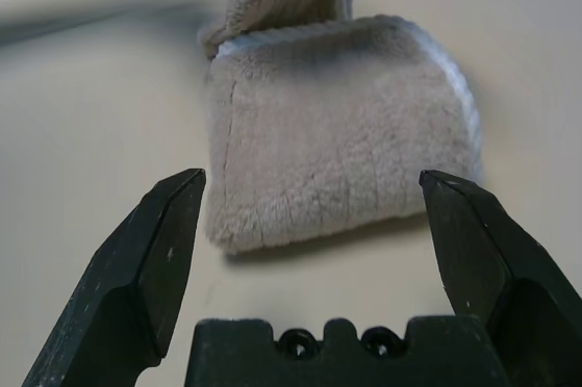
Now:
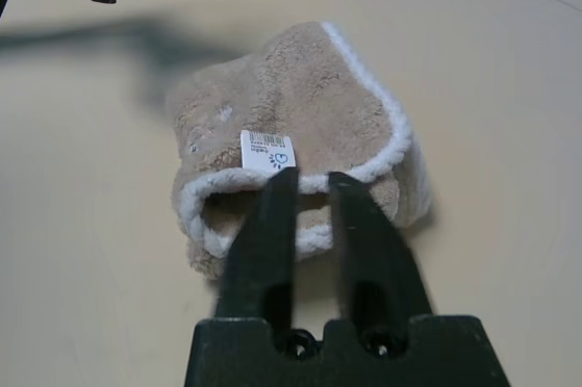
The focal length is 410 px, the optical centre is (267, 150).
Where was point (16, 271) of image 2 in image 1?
[9, 243]
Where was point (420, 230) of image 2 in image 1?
hidden
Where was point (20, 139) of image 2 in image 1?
[9, 102]
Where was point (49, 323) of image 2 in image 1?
[49, 300]
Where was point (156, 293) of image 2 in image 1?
hidden
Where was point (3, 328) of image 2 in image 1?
out of view
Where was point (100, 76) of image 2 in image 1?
[96, 37]
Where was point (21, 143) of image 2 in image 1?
[10, 105]
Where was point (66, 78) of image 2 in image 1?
[58, 38]
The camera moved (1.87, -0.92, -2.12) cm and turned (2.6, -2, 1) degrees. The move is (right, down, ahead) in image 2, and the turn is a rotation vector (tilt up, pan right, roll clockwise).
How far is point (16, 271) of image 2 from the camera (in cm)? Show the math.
In image 1: (9, 243)
Lens distortion: small
With the camera's turn undone = (9, 243) rotated by (-2.6, 2, -1) degrees = (28, 265)
Disparity in x = 28 − 16 = 12 px
Pixels from centre = 28 − 267 = -239 px
Depth = (focal length × move right − pixels from centre × move ahead) ÷ disparity = (410 × 1.87 − (-239) × (-2.12)) ÷ 12 = (766.7 − 506.68) ÷ 12 = 260.02 ÷ 12 = 21.7 cm
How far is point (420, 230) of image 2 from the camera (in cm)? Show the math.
In image 1: hidden, so can't triangulate
Depth by eye ≈ 22.8 cm
